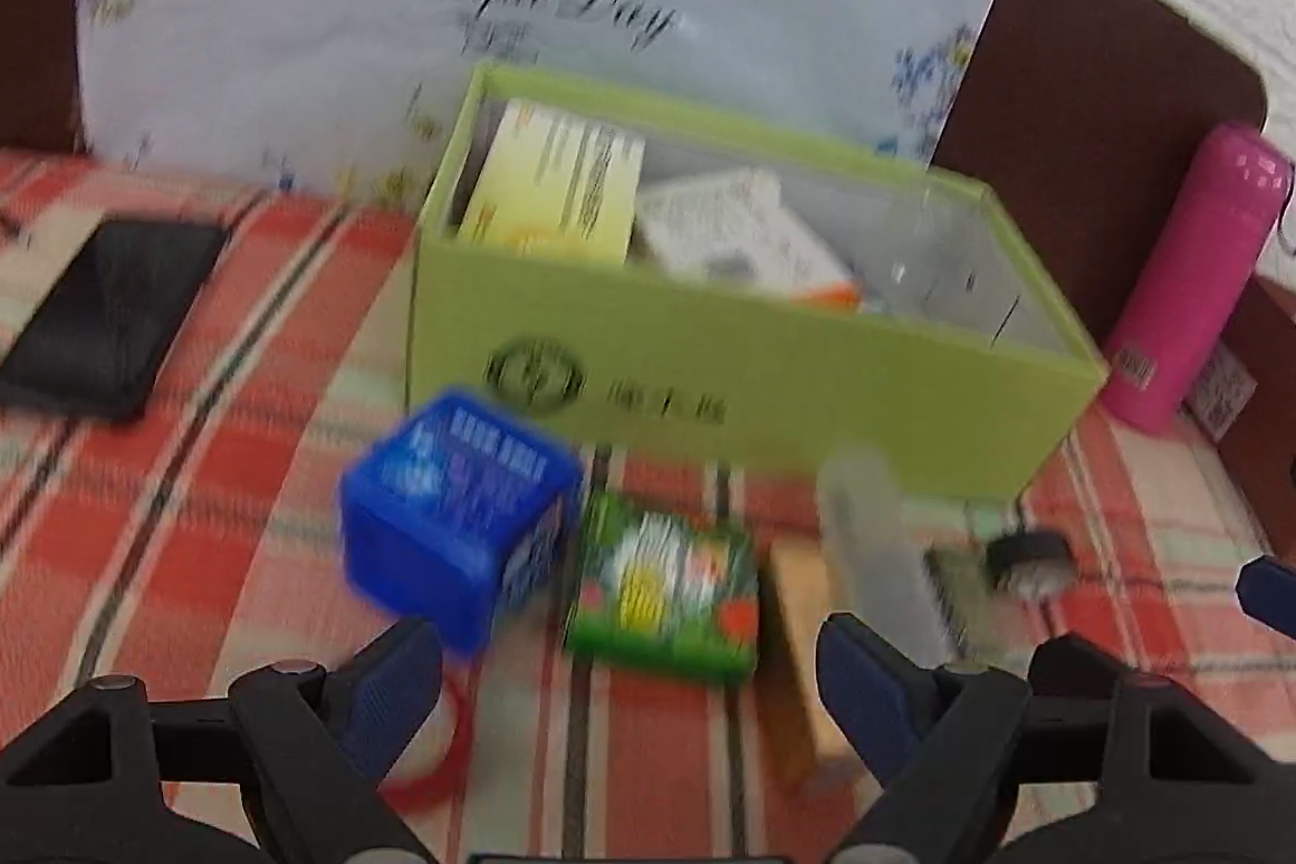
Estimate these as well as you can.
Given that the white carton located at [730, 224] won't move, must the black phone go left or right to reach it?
Right.
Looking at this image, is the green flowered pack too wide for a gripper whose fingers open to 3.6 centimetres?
Yes.
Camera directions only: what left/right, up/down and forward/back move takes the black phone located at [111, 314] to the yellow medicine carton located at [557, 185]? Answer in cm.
19.1 centimetres to the right, then 5.2 centimetres up, then 3.3 centimetres forward.
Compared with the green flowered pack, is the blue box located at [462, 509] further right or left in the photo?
Left.
